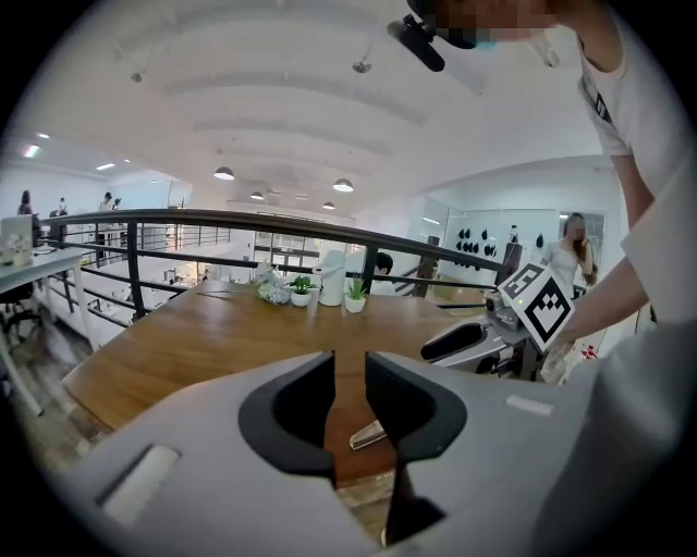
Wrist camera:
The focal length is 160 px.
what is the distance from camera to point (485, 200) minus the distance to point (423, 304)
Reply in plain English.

The extra depth of point (485, 200) over point (423, 304) is 234.9 cm.

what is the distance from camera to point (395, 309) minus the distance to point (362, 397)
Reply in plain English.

The extra depth of point (395, 309) over point (362, 397) is 38.4 cm.

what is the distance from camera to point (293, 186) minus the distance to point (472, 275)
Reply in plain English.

The extra depth of point (293, 186) over point (472, 275) is 174.1 cm.

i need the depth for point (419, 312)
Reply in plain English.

From the viewpoint of this photo, point (419, 312) is 60.6 cm away.

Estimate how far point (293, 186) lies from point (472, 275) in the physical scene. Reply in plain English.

Going straight from point (472, 275) to point (293, 186) covers 607.3 cm.

